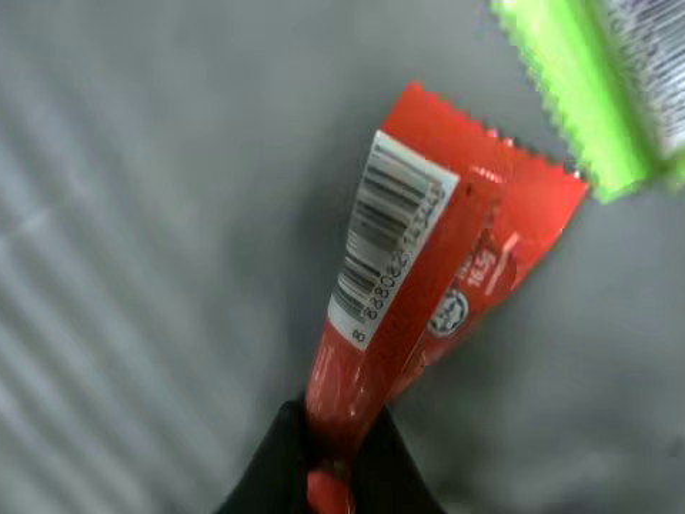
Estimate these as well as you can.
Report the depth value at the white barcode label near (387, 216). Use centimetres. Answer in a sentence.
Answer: The white barcode label near (387, 216) is at a depth of 8.1 centimetres.
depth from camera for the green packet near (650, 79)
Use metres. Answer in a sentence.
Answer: Relative to the camera, the green packet near (650, 79) sits at a depth of 0.064 metres.
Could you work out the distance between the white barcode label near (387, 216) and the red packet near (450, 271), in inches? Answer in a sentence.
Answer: The straight-line distance between the white barcode label near (387, 216) and the red packet near (450, 271) is 0.6 inches.
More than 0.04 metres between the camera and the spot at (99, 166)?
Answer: yes
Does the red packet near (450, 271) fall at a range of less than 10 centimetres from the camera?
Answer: yes
